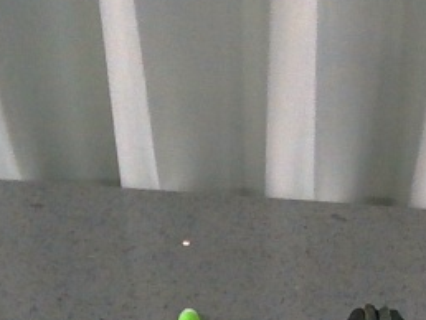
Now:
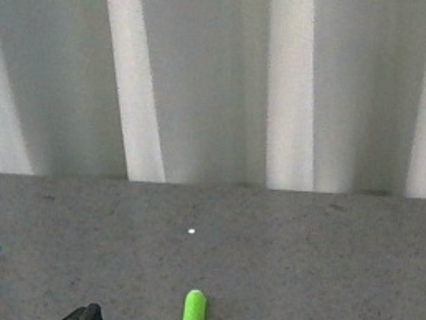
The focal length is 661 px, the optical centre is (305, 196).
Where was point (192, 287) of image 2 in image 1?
[185, 305]
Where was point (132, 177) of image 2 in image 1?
[125, 183]
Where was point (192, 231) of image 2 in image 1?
[186, 243]
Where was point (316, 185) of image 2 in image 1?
[317, 194]
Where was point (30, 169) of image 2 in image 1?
[18, 174]
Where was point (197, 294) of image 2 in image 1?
[190, 313]
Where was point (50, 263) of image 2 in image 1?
[36, 277]
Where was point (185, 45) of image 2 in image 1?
[181, 47]
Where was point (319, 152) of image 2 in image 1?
[321, 160]
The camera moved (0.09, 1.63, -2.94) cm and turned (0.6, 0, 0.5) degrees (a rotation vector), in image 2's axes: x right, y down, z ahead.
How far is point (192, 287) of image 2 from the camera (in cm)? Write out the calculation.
In image 1: (185, 305)
Lens distortion: small
Without the rotation = (185, 305) rotated by (-0.6, 0, -0.5) degrees = (186, 313)
Parallax in y = 313 - 287 = 26 px
Pixels from centre = 313 - 196 = 117 px
Depth = (focal length × move down - pixels from centre × move ahead) / parallax = (661 × 1.63 - 117 × (-2.94)) / 26 = (1077.43 - (-343.98)) / 26 = 1421.41 / 26 = 54.7 cm
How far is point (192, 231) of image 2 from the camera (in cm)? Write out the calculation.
In image 1: (186, 243)
Lens distortion: small
Without the rotation = (186, 243) rotated by (-0.6, 0, -0.5) degrees = (186, 251)
Parallax in y = 251 - 231 = 20 px
Pixels from centre = 251 - 196 = 55 px
Depth = (focal length × move down - pixels from centre × move ahead) / parallax = (661 × 1.63 - 55 × (-2.94)) / 20 = (1077.43 - (-161.7)) / 20 = 1239.13 / 20 = 62.0 cm
